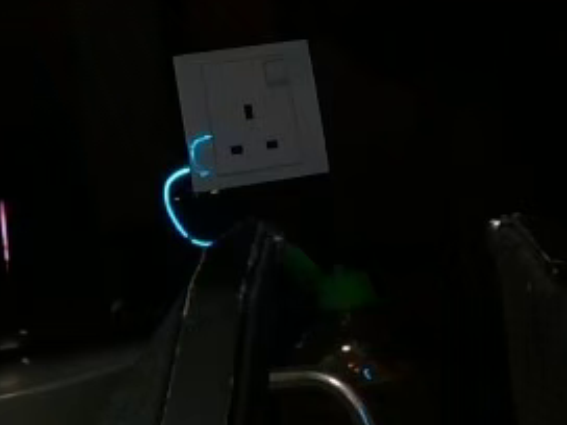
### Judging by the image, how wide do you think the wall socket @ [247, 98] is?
0.082 meters

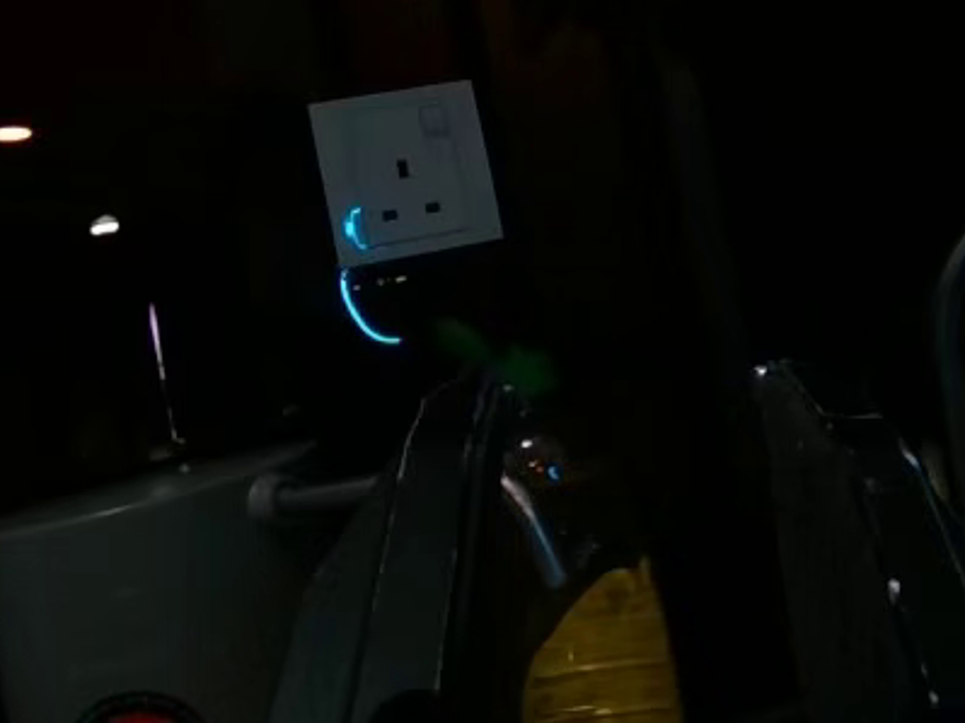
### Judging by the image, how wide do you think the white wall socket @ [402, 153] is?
0.083 meters

